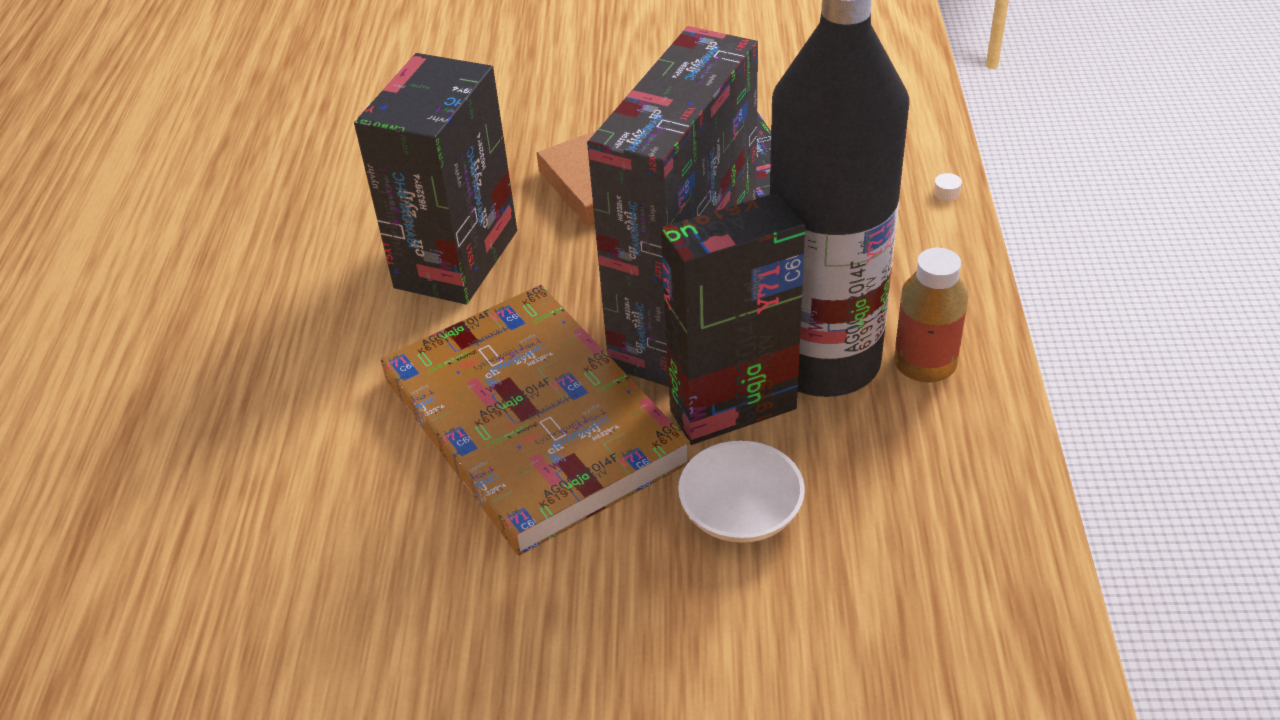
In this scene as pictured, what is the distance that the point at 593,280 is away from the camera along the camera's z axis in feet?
3.609

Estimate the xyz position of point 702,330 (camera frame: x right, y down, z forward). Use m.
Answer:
(0.042, -0.020, 0.890)

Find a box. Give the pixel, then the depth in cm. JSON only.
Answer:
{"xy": [668, 179], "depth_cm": 87.5}

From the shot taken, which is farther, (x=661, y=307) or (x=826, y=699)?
(x=661, y=307)

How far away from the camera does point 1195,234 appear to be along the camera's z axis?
2547 millimetres

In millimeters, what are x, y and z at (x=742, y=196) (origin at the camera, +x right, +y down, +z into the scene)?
(79, -125, 1023)

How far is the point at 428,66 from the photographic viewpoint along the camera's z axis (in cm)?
103.7

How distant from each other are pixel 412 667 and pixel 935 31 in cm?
84.9

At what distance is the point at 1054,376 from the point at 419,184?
1572mm

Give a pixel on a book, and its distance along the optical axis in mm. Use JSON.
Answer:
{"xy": [534, 417], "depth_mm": 962}

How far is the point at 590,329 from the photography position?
105.8 centimetres

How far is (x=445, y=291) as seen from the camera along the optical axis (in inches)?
42.65

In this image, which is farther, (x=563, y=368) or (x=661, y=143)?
(x=563, y=368)

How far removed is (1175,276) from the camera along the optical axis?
2.466 metres

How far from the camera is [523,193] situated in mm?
1188

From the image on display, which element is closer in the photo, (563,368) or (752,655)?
(752,655)

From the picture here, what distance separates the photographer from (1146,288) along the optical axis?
2447mm

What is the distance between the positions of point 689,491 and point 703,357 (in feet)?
0.305

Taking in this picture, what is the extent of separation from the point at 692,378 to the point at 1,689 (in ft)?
1.602
